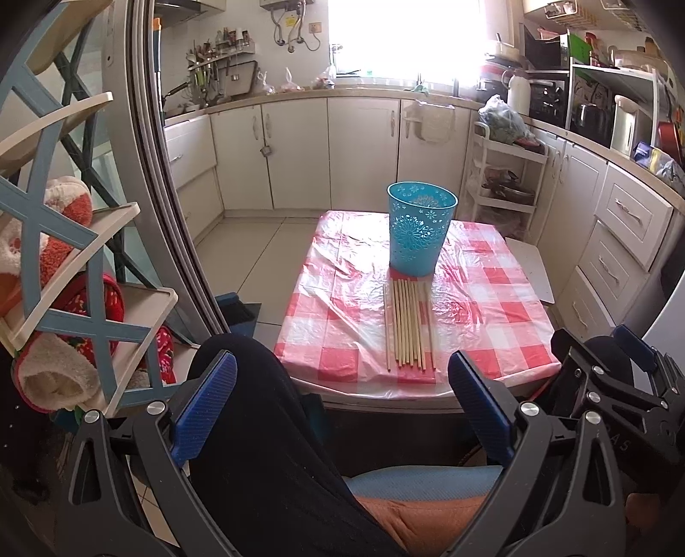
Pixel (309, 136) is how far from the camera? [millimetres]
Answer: ~1262mm
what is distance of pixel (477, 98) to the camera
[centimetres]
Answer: ~129.7cm
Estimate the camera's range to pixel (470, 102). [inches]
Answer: ~39.1in
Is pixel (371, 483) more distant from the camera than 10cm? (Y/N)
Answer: Y
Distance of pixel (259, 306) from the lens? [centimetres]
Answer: ~104.9cm
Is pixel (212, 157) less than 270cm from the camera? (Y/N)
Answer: Y
